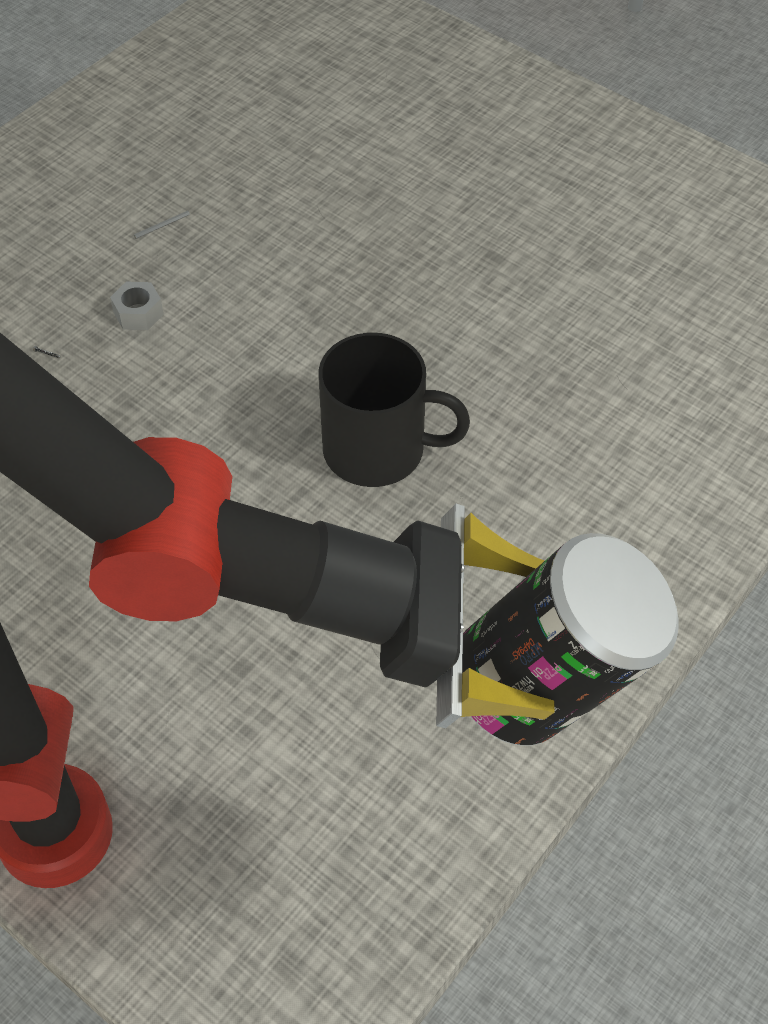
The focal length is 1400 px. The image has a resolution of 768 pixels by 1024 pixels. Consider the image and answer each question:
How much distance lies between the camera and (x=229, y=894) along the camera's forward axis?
927mm

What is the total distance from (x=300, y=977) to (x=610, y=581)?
0.376 m

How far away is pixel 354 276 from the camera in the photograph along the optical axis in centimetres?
126.2

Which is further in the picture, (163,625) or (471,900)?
(163,625)

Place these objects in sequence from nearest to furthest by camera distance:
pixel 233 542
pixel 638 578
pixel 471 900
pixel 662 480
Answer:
pixel 233 542 → pixel 638 578 → pixel 471 900 → pixel 662 480

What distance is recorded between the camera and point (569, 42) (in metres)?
2.731

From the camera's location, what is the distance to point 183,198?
1.322 m

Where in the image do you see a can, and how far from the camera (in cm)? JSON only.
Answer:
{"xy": [573, 633], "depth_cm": 66.1}

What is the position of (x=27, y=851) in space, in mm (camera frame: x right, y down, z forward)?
(-232, 221, 908)

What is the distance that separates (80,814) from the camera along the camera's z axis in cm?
92.2

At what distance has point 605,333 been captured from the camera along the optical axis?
1.222 meters

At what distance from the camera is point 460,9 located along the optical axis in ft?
9.165

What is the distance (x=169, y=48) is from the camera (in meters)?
1.456

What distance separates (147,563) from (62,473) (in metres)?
0.059

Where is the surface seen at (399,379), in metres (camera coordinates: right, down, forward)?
(0.013, -0.107, 1.129)

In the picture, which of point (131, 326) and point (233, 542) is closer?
point (233, 542)

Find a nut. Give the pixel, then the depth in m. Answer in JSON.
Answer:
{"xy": [134, 297], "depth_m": 1.235}

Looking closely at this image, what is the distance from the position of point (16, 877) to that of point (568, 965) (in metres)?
0.938

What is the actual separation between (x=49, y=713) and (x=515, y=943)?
1.012 metres
